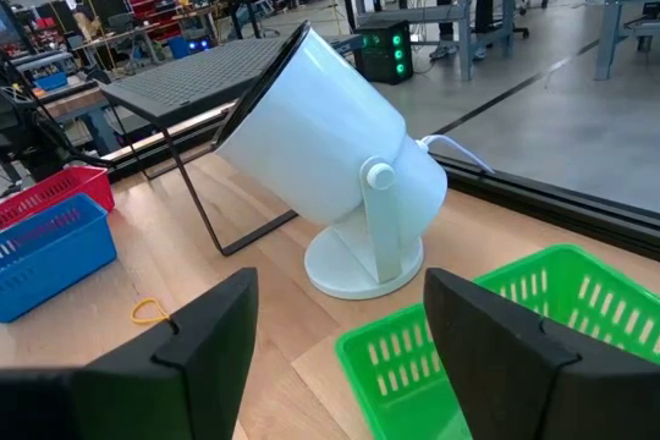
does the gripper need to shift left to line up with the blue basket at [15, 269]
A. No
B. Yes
B. Yes
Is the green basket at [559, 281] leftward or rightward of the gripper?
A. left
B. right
B. right
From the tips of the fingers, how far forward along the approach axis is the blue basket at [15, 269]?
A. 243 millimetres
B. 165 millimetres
A. 243 millimetres
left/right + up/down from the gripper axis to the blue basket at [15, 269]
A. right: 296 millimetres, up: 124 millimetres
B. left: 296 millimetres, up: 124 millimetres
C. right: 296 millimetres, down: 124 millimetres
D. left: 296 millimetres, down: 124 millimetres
D. left: 296 millimetres, down: 124 millimetres
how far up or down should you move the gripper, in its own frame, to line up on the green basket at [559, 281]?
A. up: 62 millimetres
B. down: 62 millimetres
B. down: 62 millimetres
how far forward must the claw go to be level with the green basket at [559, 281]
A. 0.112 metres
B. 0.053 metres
A. 0.112 metres
